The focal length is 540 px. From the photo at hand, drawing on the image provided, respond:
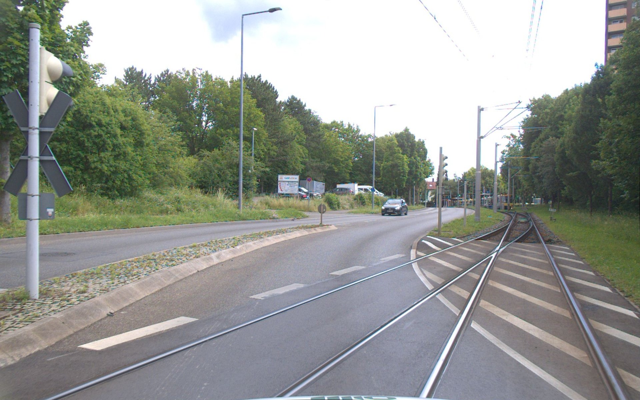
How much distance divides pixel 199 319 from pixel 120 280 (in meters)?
2.05

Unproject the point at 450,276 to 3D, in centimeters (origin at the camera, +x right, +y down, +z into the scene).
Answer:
(253, 153, 1089)

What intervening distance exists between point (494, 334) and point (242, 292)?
3.81 m

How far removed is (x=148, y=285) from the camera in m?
7.90

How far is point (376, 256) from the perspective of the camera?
555 inches

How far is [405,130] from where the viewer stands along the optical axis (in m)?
77.0

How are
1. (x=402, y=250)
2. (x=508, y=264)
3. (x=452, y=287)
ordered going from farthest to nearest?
(x=402, y=250), (x=508, y=264), (x=452, y=287)

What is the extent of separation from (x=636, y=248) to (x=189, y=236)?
15141 millimetres

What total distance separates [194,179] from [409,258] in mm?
26084

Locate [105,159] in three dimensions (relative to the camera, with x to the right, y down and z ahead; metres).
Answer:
(-10.16, -1.64, 24.88)

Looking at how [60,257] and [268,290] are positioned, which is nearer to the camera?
[268,290]

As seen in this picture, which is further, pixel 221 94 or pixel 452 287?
pixel 221 94

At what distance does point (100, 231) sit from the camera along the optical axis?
16.8 meters

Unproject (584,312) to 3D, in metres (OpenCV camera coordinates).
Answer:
(3.65, 1.55, 7.56)

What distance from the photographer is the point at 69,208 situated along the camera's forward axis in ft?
73.0

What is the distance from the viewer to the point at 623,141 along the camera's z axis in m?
23.0

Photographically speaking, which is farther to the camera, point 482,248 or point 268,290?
point 482,248

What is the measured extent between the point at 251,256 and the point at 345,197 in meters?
48.1

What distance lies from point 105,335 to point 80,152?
21.5 meters

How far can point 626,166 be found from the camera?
2329cm

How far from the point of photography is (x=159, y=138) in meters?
31.7

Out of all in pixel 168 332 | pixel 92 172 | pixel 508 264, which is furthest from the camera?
pixel 92 172

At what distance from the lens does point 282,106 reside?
7605 cm
